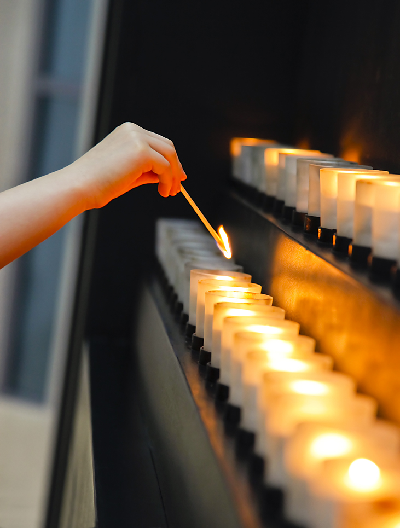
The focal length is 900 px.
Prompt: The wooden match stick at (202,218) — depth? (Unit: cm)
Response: That's 69.1 cm.

